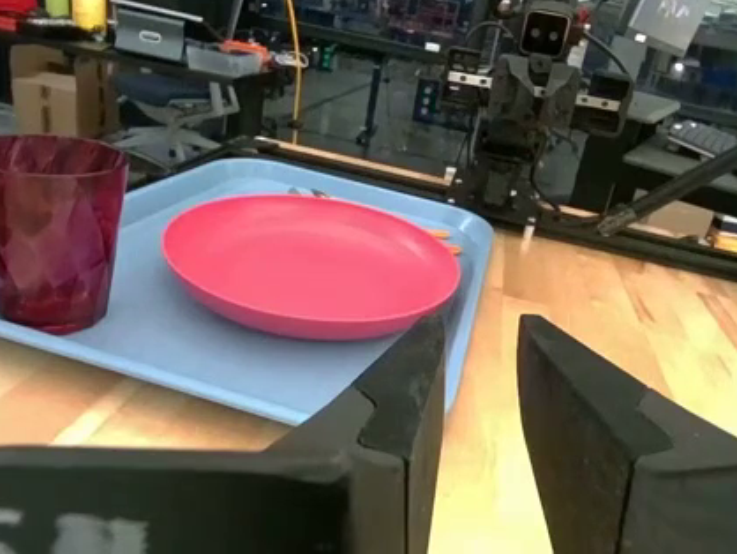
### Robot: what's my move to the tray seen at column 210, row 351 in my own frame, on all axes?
6.4 inches to the left, then 6.0 inches down, then 9.9 inches forward

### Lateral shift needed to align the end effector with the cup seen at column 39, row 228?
9.7 inches to the left

